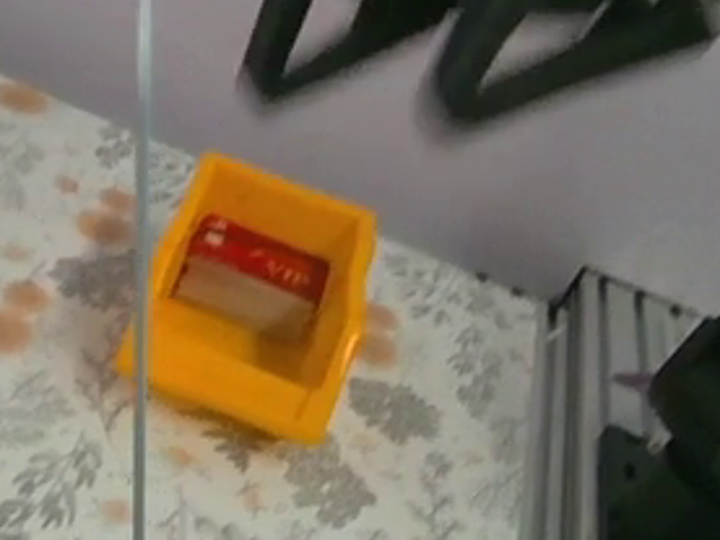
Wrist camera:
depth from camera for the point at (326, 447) Estimated at 66.6 cm.
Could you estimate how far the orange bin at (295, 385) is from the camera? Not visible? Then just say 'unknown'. Roughly 62.4 cm from the viewpoint.
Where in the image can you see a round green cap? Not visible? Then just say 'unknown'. unknown
